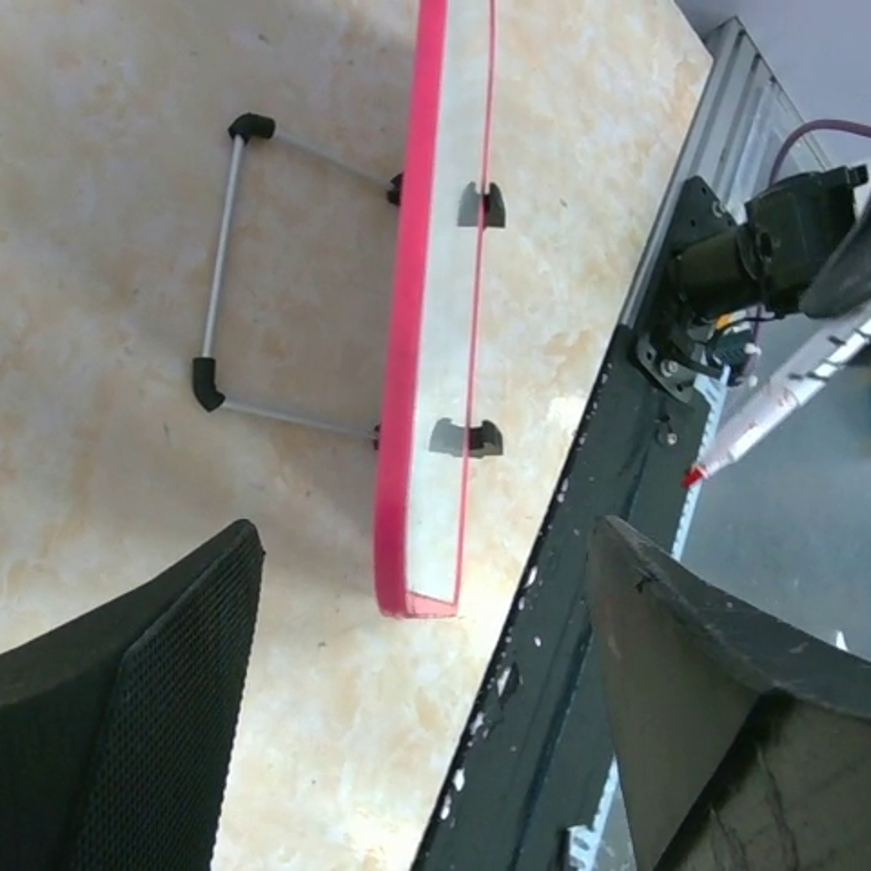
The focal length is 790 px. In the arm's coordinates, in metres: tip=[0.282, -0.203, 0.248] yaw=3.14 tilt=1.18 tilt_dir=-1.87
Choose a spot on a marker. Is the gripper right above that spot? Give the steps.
Marker: at (846, 334)
Spot straight below the gripper: (400, 540)
Gap right in the image: about 0.104 m
Gap up in the image: about 0.052 m
Image right, in the arm's axes = (cos(yaw), sin(yaw)) = (cos(3.14), sin(3.14)) = (-1.000, 0.002)
Image up, in the arm's axes = (-sin(yaw), cos(yaw)) = (-0.002, -1.000)
Move = gap right * image right + gap up * image up = 0.104 * (-1.000, 0.002) + 0.052 * (-0.002, -1.000) = (-0.104, -0.052) m
Goal = tip + move = (0.282, -0.203) + (-0.104, -0.052) = (0.178, -0.255) m
Distance to move = sqrt((-0.104)^2 + (-0.052)^2) = 0.116 m
Lined up (within 0.02 m)? 0.116 >= 0.02, so no
